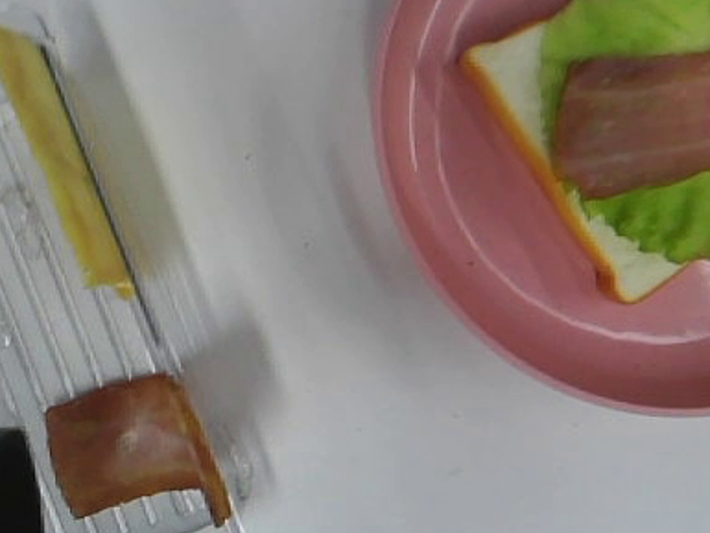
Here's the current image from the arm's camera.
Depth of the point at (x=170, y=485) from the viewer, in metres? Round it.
Approximately 0.34 m

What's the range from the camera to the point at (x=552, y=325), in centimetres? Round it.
Approximately 33 cm

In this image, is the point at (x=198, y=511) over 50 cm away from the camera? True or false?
False

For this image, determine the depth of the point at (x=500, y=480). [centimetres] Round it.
Approximately 34 cm

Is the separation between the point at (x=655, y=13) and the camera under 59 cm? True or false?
True

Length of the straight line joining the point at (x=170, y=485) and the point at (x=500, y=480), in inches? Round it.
Approximately 5 in

